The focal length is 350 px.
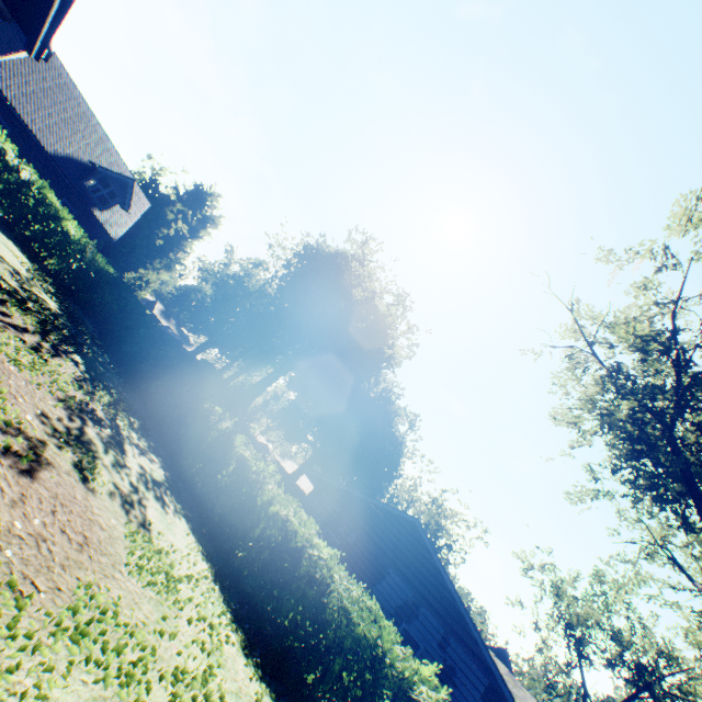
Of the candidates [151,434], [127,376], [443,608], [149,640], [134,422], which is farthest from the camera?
[127,376]

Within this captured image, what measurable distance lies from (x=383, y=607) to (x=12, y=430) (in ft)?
46.8

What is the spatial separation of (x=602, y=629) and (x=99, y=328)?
45.1 metres

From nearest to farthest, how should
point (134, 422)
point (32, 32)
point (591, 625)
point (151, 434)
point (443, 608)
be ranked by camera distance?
point (32, 32), point (134, 422), point (151, 434), point (443, 608), point (591, 625)

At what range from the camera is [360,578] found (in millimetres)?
15094

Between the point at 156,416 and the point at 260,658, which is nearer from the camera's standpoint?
the point at 260,658

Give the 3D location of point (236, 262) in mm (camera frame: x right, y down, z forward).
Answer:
(-24533, -18899, 75125)

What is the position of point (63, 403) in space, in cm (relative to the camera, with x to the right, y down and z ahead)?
(-606, 110, 738)

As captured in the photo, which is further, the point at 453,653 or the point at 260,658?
the point at 453,653

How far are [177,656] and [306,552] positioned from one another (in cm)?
459

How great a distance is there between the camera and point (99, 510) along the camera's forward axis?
19.0 feet

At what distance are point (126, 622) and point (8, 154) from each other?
18.9 m

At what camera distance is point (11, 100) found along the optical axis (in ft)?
65.6

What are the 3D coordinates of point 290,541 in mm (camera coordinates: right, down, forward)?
(-1630, 5096, 9398)

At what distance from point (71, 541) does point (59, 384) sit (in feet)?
15.7

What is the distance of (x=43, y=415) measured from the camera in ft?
21.6

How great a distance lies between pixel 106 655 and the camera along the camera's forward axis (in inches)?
151

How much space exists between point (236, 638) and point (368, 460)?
48562 mm

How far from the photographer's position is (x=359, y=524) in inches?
656

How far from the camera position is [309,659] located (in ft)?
24.7

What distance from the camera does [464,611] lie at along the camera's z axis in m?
13.1

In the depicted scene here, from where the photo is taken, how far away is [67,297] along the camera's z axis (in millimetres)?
15906

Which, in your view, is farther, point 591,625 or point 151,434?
point 591,625
